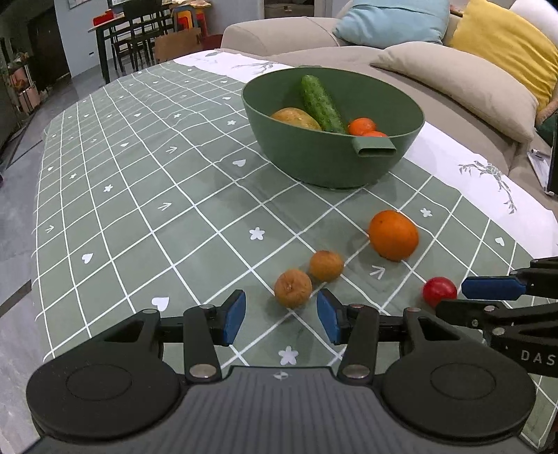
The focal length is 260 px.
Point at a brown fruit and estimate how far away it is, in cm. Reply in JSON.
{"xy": [293, 286], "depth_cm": 17.0}
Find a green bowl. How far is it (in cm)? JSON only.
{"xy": [320, 158], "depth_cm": 20.6}
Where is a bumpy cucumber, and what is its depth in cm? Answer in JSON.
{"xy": [318, 104], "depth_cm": 27.7}
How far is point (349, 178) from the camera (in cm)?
22.8
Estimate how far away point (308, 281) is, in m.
0.177
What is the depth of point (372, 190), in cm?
26.1
